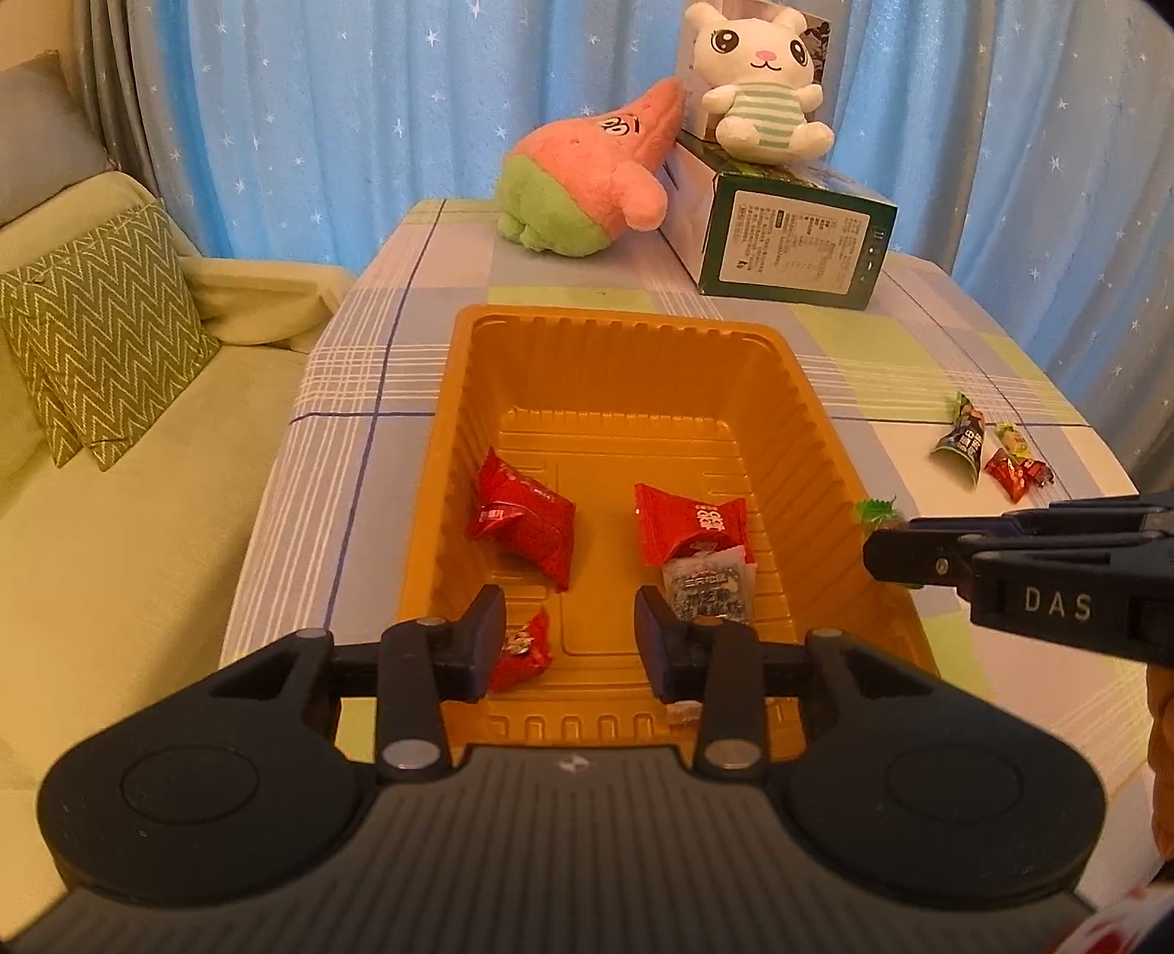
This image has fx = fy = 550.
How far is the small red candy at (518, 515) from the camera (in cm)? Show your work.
Actual span ≈ 5.6 cm
Edges: (475, 490), (572, 547)
Apparent span = sqrt((572 - 475)^2 + (547 - 490)^2) = 113 px
Distance from the camera = focal length * actual span / apparent span = 550 * 5.6 / 113 = 27.3 cm
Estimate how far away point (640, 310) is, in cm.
47.1
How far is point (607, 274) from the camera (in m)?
0.514
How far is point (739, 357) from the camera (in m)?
0.351
